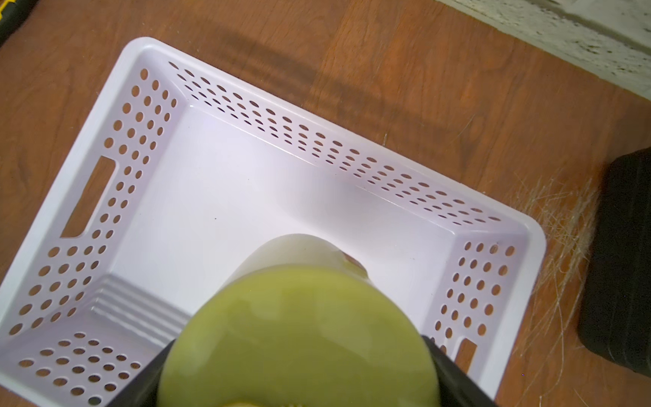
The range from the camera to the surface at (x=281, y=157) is 263 mm.
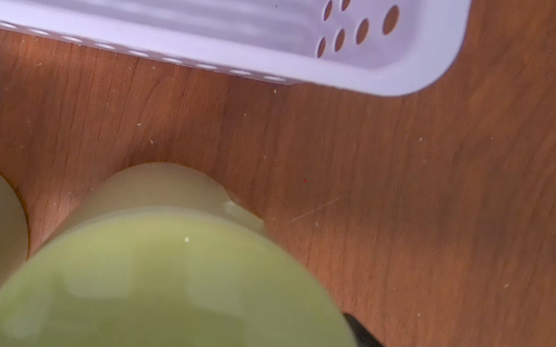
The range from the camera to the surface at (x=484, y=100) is 211 mm.
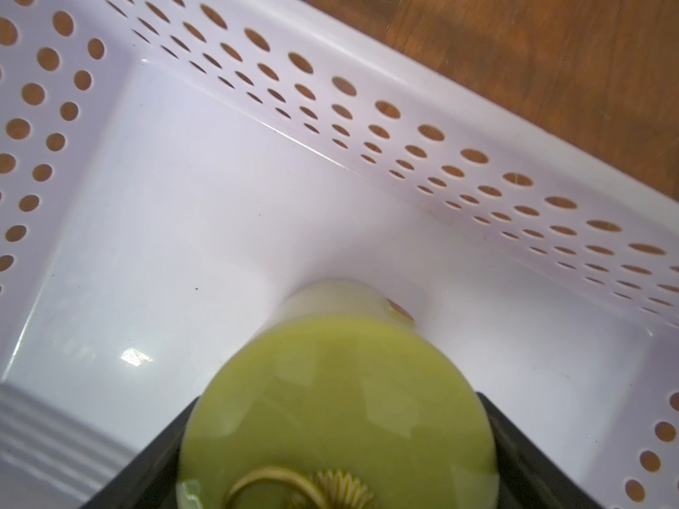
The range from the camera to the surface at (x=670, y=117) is 149 mm.
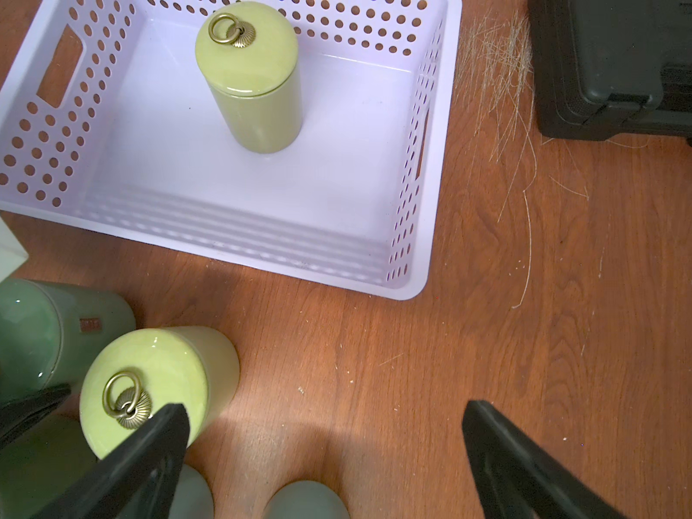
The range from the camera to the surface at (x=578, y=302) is 294 mm.
